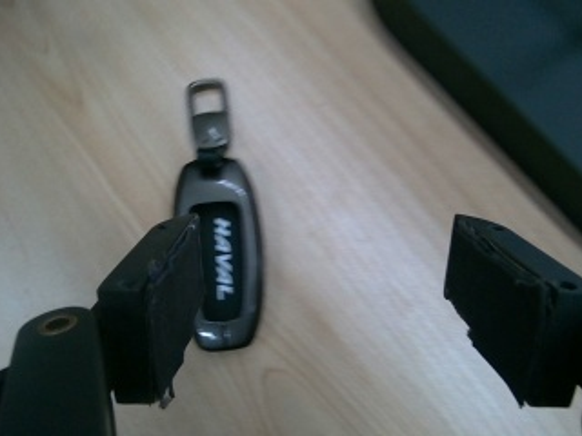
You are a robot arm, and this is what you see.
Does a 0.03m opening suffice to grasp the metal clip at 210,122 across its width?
Yep
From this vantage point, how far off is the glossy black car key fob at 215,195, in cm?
~18.3cm
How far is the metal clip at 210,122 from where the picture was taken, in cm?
~20.6cm
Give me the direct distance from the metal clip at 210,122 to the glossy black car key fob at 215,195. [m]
~0.046m
